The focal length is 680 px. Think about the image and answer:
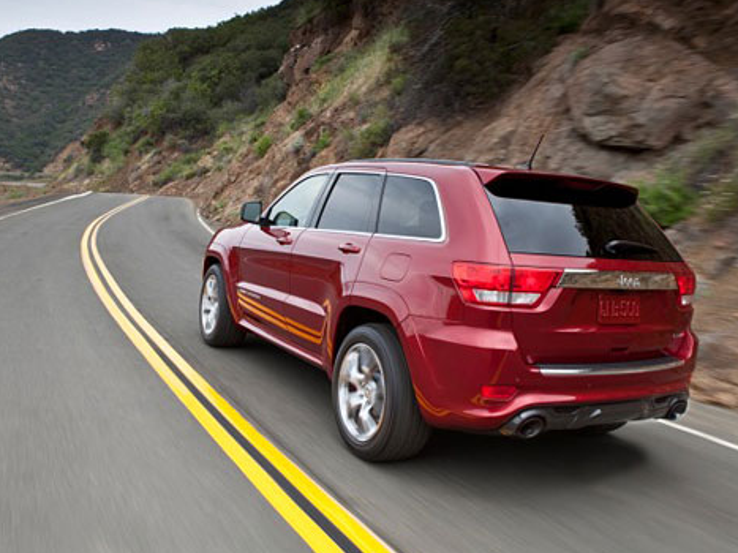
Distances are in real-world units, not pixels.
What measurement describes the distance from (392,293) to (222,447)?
1.37 m

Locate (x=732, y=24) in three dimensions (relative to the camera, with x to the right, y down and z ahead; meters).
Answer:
(5.69, -3.95, 10.52)

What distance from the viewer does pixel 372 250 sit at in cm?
415

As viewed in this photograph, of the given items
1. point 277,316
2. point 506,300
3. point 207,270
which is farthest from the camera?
point 207,270

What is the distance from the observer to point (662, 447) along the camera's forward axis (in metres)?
4.34

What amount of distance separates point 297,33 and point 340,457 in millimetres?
34418

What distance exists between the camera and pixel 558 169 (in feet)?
35.5

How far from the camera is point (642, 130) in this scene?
10.2 meters

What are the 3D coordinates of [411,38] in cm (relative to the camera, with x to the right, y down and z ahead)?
(119, -664, 1890)

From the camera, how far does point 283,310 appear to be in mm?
5150

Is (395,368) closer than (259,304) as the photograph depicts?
Yes

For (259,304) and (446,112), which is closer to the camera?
(259,304)

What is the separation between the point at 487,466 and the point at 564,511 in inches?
23.3

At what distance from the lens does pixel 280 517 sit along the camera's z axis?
3.25 m

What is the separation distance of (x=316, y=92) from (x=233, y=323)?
23685 millimetres

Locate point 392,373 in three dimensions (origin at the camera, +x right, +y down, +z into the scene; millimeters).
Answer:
(131, 536, 3758)

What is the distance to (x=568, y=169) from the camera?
10803 mm

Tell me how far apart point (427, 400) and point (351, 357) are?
712mm

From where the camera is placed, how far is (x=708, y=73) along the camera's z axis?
33.1 ft

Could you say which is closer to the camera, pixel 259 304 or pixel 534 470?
pixel 534 470

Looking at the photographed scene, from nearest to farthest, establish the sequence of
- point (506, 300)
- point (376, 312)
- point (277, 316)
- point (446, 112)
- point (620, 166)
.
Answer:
point (506, 300) → point (376, 312) → point (277, 316) → point (620, 166) → point (446, 112)

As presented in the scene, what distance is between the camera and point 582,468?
13.0 feet

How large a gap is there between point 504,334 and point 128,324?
16.0 ft
